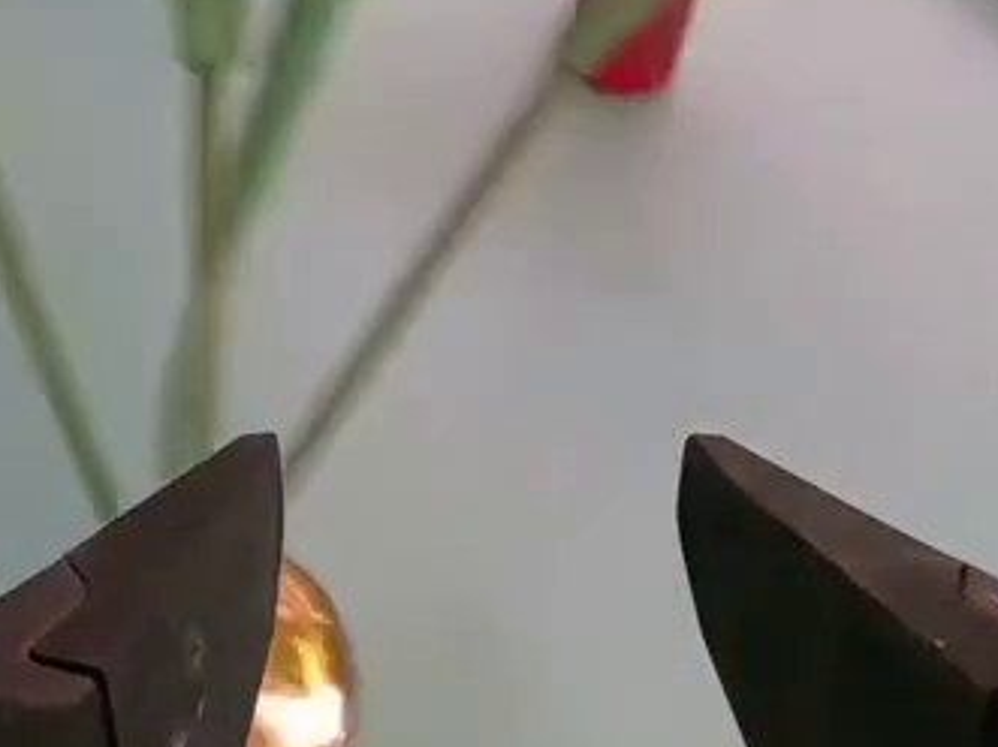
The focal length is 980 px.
Where would you grab the thin stem at (52, 365), its left or right side, to pull it out toward the nearest side edge of the image?
left
If the picture stays fixed, which way must the frame move to put the thin stem at (52, 365) in the centre, left or right?
left
